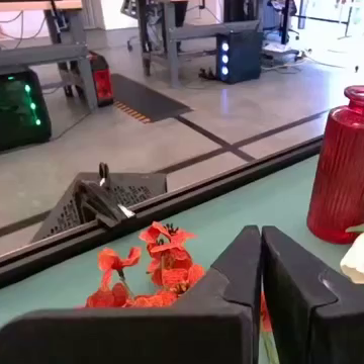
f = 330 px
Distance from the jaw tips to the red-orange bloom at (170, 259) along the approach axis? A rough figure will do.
The red-orange bloom at (170, 259) is 8 centimetres ahead.
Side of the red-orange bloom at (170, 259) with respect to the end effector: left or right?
The red-orange bloom at (170, 259)? left.
